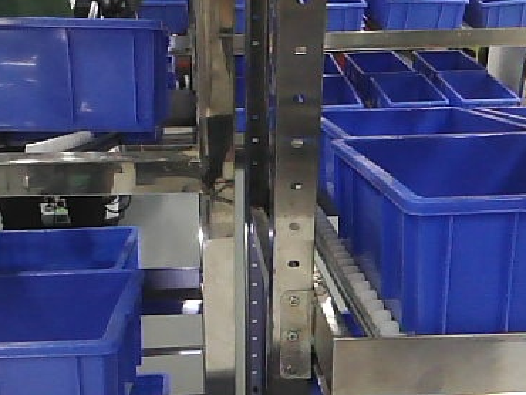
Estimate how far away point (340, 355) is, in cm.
73.4
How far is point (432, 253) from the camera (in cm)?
71.8
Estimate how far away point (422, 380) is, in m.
0.75
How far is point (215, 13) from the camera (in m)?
0.68
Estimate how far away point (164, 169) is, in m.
0.74
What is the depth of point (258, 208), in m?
1.51
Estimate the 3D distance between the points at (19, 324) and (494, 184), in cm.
82.4
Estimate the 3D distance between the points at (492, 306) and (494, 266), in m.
0.04
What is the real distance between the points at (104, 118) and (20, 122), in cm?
13.2
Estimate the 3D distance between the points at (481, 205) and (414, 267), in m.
0.09
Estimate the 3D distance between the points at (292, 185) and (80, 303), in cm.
51.1
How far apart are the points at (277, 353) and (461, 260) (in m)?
0.26
